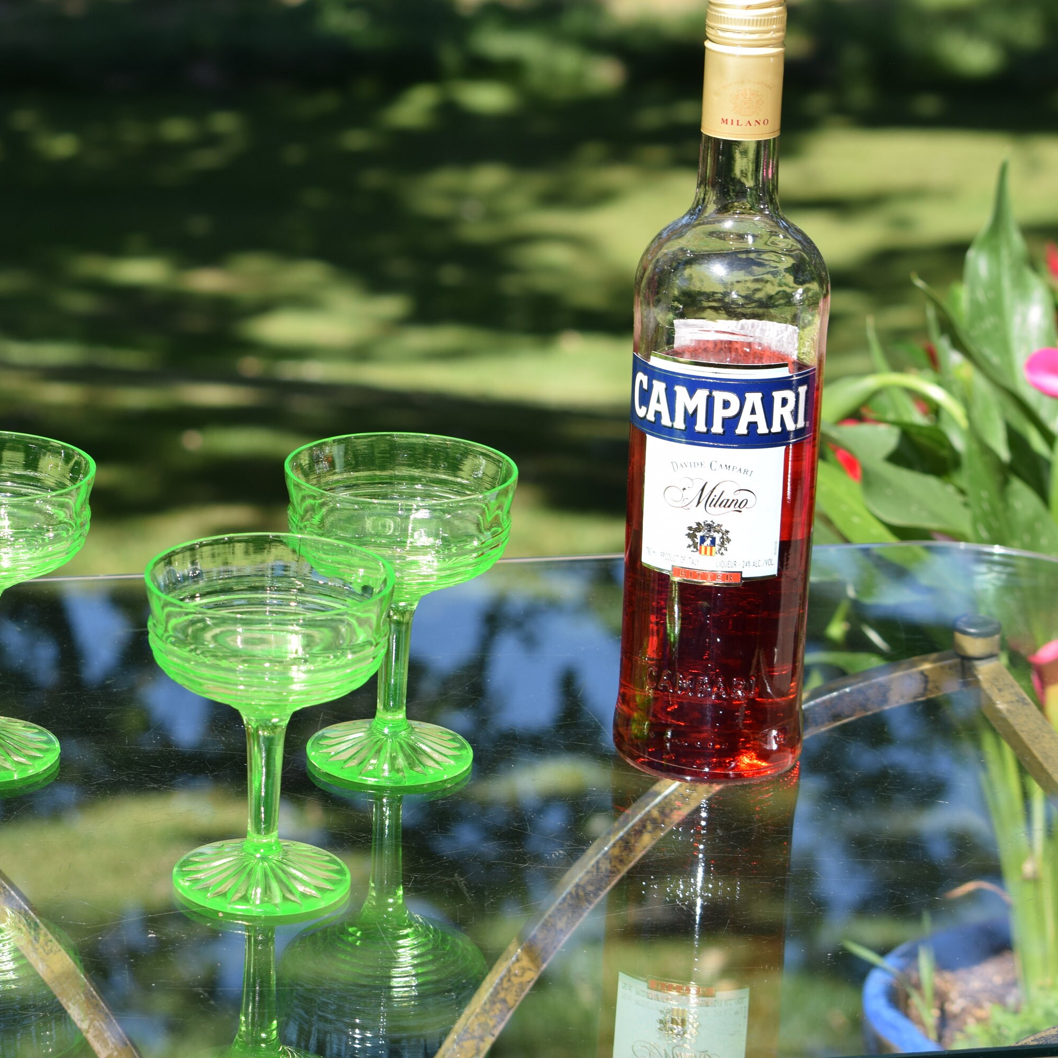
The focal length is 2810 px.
Looking at this photo, what's the depth of the blue label band? Tell me briefly.
It's roughly 42.5 inches from the lens.
Compute the depth of the spot at (9, 791) in camera coordinates. Tell me briefly.
The camera is 45.1 inches from the spot at (9, 791).
How far apart, point to point, are the spot at (9, 791) and the blue label band at (720, 407)? Tell me briefly.
Around 12.8 inches, point to point.
Estimate depth: the ribbed glass rim at (281, 538). Tell me briefly.
It's roughly 42.5 inches from the lens.
In the actual world, the ribbed glass rim at (281, 538) is how far from the spot at (827, 762)? Tell me briefly.
10.7 inches
Can you tell how far the spot at (864, 657) is from the camera? Tell me briefly.
50.7 inches, roughly.
Is the camera more than 90 inches away from the spot at (821, 745)? Yes or no?
no
Looking at this photo, what's the depth of the spot at (827, 762)? Tell me briefly.
It's about 46.7 inches away.
